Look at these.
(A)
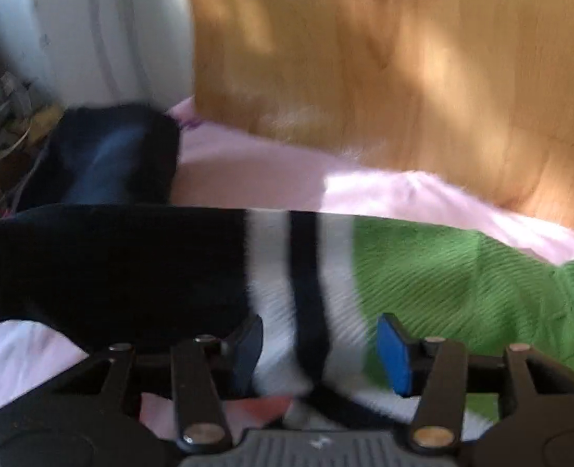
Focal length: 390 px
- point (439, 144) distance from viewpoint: 13.3 in
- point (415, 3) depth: 10.8 in
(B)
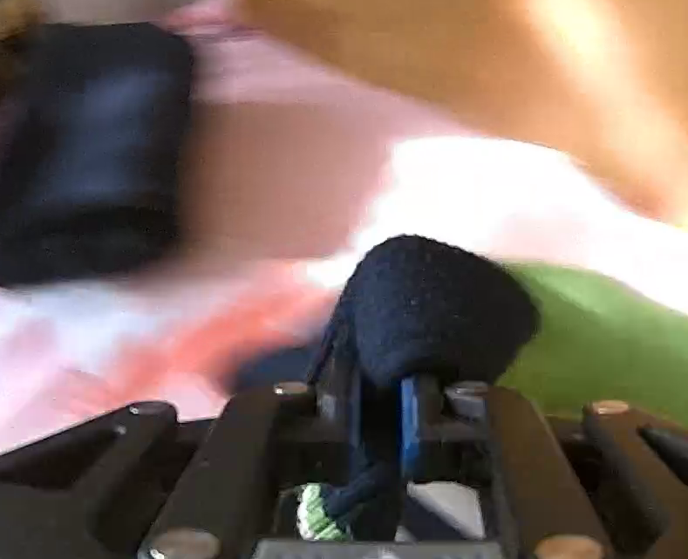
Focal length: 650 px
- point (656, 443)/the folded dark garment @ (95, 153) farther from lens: The folded dark garment @ (95, 153)
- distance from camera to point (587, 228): 14.1 in
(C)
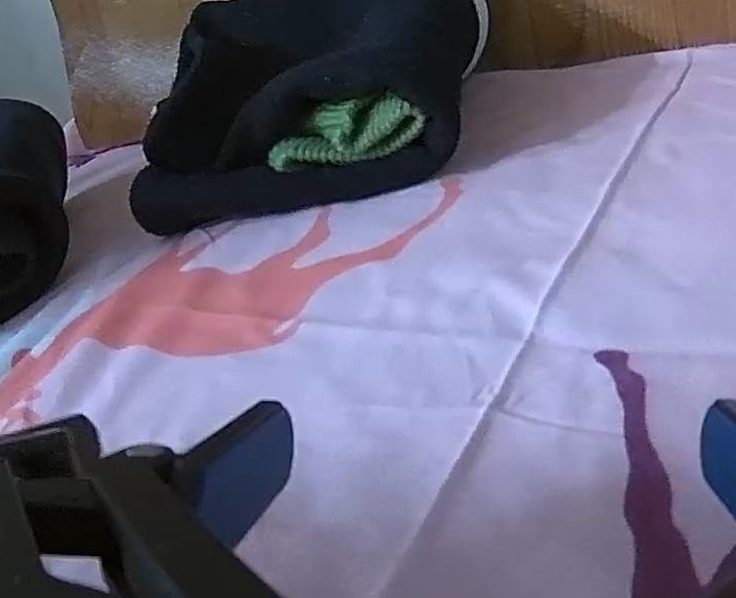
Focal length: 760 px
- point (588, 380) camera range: 7.8 in
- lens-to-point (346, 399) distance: 9.0 in
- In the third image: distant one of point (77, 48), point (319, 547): Point (77, 48)
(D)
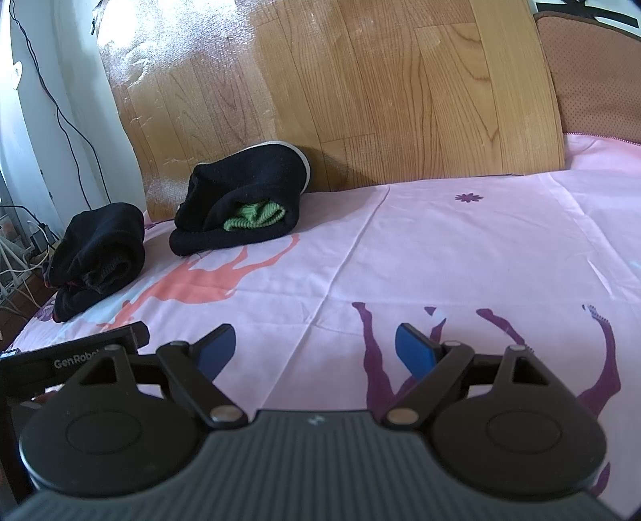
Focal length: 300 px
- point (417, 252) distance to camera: 9.6 in
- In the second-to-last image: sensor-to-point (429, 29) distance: 14.6 in
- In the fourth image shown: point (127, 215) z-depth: 16.6 in
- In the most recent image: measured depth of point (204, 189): 15.9 in
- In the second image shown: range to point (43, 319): 14.9 in
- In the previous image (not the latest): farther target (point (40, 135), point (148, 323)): Point (40, 135)
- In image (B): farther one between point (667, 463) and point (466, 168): Point (466, 168)
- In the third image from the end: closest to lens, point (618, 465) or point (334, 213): Point (618, 465)
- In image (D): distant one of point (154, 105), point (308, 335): Point (154, 105)
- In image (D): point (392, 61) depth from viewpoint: 11.9 in
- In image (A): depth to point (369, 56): 13.1 in
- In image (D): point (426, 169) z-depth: 14.1 in
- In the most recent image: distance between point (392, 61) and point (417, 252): 9.8 in
